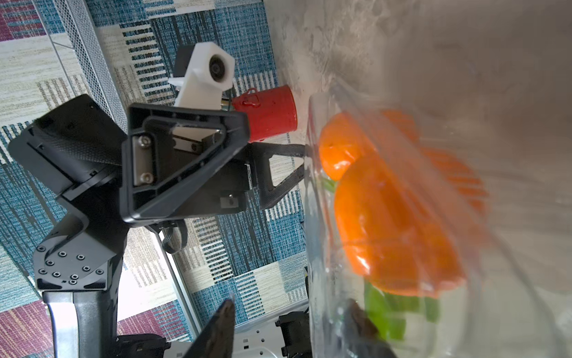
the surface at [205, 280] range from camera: 73 centimetres
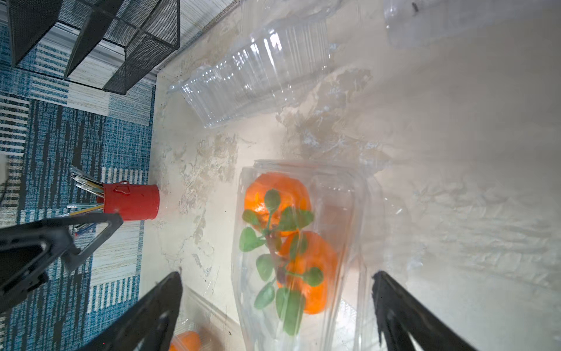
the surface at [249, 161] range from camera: 31 centimetres
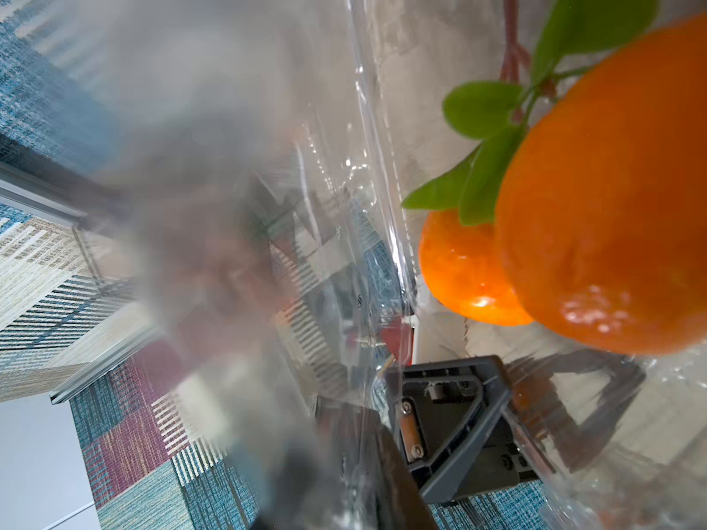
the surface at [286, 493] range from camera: 6 centimetres
